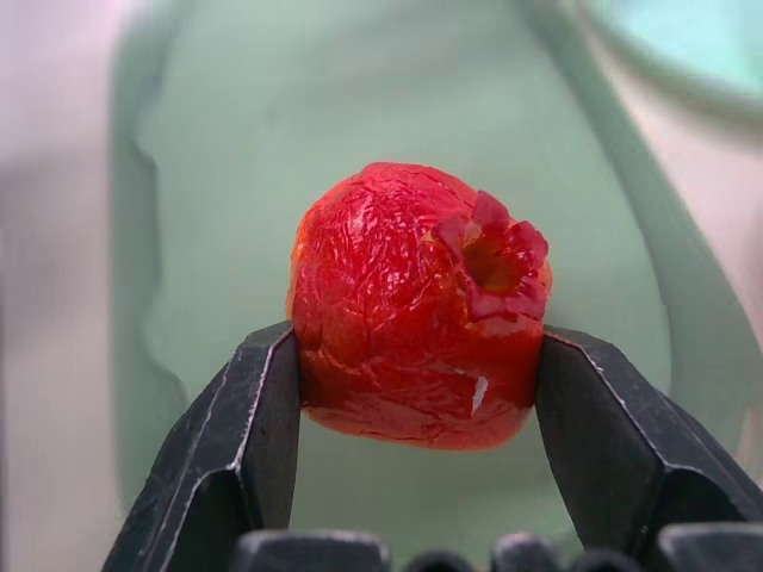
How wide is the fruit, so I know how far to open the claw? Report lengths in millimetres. 48mm
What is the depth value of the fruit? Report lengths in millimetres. 77mm
